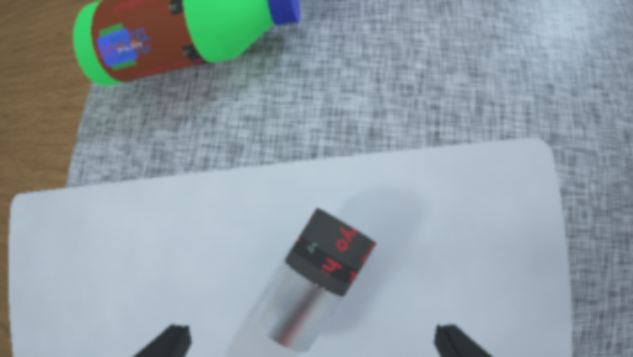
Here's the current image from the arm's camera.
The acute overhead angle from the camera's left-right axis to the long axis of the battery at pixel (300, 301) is 58 deg.
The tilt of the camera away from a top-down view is 15 deg.
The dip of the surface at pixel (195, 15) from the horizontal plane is 39 deg.
